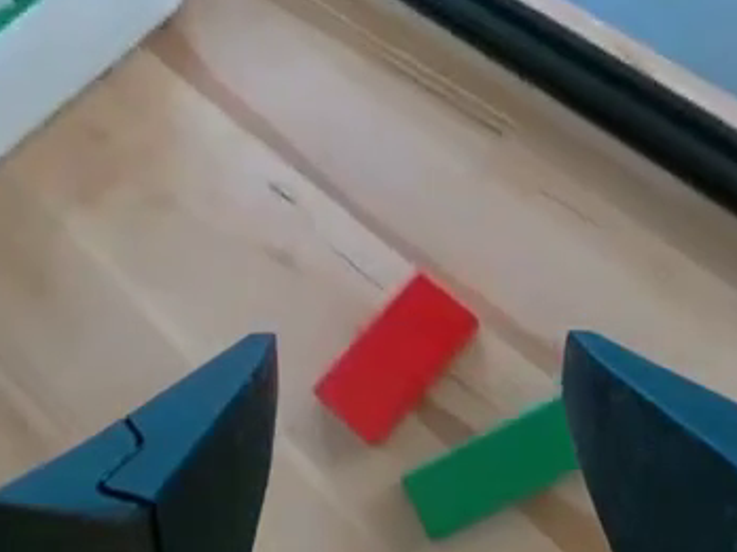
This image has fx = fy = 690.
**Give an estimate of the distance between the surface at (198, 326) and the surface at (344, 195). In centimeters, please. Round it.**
Estimated: 8 centimeters.

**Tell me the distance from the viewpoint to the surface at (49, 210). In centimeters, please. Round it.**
About 31 centimeters from the camera.

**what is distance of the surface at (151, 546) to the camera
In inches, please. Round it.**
Looks like 2 inches.

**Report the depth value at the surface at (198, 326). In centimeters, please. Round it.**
The depth is 28 centimeters.

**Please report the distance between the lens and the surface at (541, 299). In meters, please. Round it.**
That's 0.27 meters.

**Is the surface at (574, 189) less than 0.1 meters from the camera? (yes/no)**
No.

